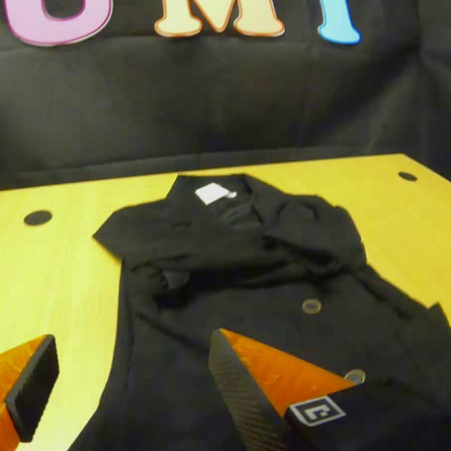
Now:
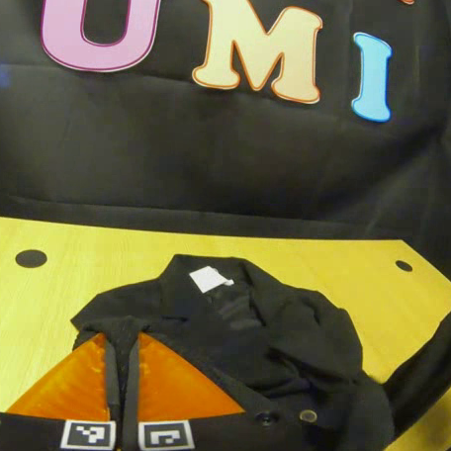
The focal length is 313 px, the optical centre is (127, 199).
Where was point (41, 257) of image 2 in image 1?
[47, 215]
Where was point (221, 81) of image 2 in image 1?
[184, 29]
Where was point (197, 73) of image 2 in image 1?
[159, 25]
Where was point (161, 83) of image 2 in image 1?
[130, 42]
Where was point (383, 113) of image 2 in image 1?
[352, 35]
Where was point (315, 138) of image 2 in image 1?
[290, 67]
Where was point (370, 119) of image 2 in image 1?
[340, 42]
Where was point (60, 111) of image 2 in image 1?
[42, 85]
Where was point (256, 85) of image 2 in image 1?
[219, 27]
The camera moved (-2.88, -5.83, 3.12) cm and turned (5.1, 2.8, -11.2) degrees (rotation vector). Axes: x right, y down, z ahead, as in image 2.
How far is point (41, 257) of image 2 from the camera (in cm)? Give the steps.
In image 1: (47, 215)
Lens distortion: too large to triangulate
Depth by eye ≈ 48.4 cm
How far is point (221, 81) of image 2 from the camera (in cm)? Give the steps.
In image 1: (184, 29)
Lens distortion: too large to triangulate
Depth by eye ≈ 63.3 cm
